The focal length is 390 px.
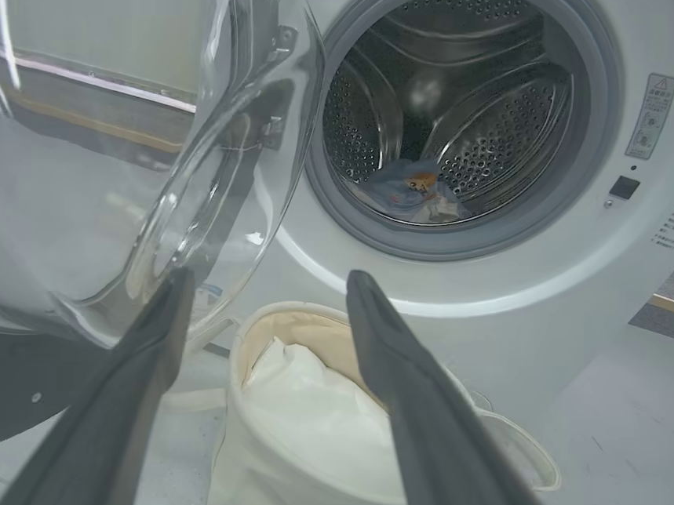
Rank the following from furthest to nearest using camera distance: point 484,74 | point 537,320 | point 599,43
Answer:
point 484,74 → point 537,320 → point 599,43

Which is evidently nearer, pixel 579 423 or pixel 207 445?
pixel 207 445

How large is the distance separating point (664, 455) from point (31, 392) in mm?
1092

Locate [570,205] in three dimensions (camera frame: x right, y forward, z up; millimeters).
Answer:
(269, 489, 55)

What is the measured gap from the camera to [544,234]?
51.2 cm

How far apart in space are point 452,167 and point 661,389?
754 millimetres

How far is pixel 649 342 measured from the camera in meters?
1.176

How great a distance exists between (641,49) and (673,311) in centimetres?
116.5

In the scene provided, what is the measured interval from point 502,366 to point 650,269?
0.722 feet

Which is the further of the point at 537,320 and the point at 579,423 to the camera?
the point at 579,423

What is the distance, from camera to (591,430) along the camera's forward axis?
0.849m

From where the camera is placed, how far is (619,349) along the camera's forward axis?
1099 mm

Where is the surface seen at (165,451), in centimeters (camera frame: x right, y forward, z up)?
(-24.9, 54.5, -29.2)

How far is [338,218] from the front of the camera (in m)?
0.545

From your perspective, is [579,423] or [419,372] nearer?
[419,372]

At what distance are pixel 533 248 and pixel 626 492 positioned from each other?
55.0 cm

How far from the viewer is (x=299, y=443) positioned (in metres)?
0.525

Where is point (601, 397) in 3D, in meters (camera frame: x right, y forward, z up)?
(0.575, 0.936, -0.319)

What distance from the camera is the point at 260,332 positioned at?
563 mm

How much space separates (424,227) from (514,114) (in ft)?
1.194

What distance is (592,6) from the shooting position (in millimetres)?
382

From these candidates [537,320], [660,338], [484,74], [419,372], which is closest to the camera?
[419,372]

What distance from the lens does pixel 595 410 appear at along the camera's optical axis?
35.33 inches
